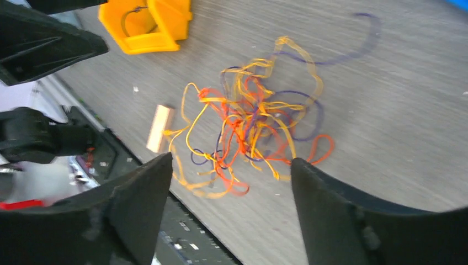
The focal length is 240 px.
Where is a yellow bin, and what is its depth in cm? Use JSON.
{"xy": [145, 25], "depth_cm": 41.4}
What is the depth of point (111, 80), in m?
0.475
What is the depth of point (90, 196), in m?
0.081
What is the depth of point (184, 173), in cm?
37.1
